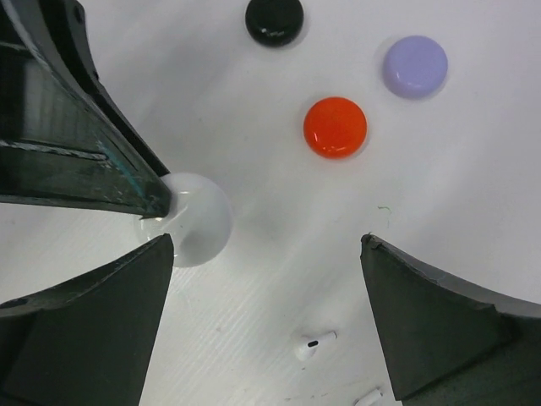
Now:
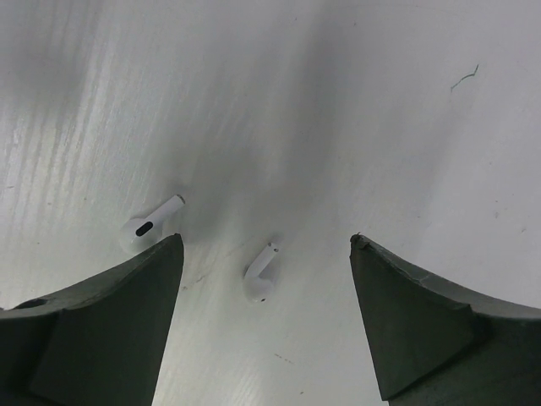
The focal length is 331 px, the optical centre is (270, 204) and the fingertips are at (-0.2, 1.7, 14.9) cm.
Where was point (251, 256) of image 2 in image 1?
[362, 394]
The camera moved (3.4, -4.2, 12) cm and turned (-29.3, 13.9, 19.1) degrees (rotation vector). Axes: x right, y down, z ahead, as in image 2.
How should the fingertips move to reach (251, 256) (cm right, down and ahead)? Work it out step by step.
Same point in image 1: (362, 394)
Lens distortion: small
Corrected for the turn = (362, 394) rotated by (29.3, -13.9, -19.1) degrees = (296, 185)
Shift in y = 185 - 256 = -71 px
Pixels from centre = 185 - 204 = -19 px
Depth = (focal length * move down - pixels from centre * move ahead) / shift = (331 * (-4.2) - (-19) * 12) / (-71) = (-1390.2 - (-228)) / (-71) = -1162.2 / (-71) = 16.4 cm
Right of the camera = (x - centre x) * depth / focal length = (251 - 270) * 16.4 / 331 = -0.9 cm
Down from the camera = (y - centre y) * depth / focal length = (256 - 204) * 16.4 / 331 = 2.6 cm
From the fingertips = (right, down, depth) - fingertips = (-0.9, 2.6, 16.4) - (-0.2, 1.7, 14.9) = (-0.7, 0.9, 1.5) cm
Would closing now pinch that exact spot? maybe
